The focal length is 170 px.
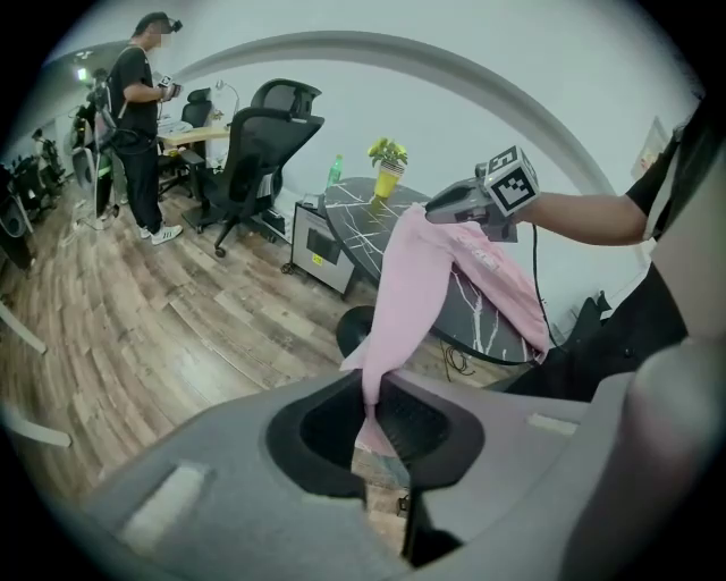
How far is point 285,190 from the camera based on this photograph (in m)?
1.205

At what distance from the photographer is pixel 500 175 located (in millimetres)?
171

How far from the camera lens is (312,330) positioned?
35.16 inches

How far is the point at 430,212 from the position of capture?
30.0 cm

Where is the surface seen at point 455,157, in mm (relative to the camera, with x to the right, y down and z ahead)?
(531, -764, 809)

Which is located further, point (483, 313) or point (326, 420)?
point (483, 313)

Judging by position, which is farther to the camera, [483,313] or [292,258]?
[292,258]

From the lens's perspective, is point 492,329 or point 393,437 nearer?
point 393,437

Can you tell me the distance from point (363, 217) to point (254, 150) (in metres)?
0.744

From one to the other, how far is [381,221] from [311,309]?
2.465ft

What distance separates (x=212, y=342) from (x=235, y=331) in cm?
12.9

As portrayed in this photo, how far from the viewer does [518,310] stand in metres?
0.327

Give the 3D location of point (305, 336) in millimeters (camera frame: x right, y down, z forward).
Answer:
(-319, 270, 860)

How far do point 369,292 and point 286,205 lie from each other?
874 mm

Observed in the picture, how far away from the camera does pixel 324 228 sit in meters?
0.806

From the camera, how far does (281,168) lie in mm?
883

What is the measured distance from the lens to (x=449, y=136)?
2.457 ft

